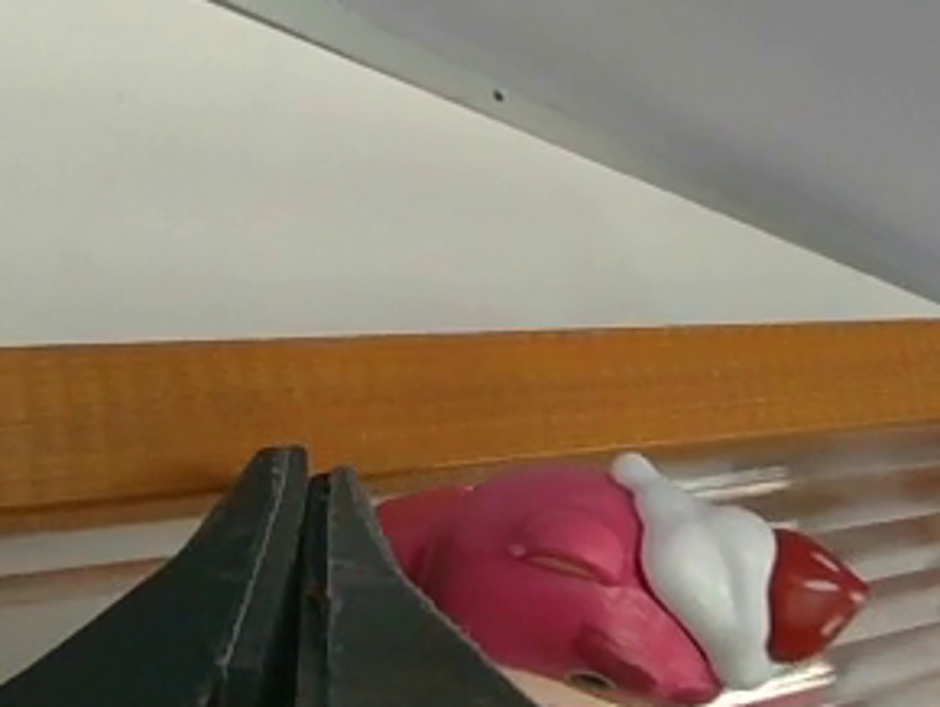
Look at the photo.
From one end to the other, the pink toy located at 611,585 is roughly 5 centimeters.
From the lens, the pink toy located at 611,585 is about 13 centimeters away.
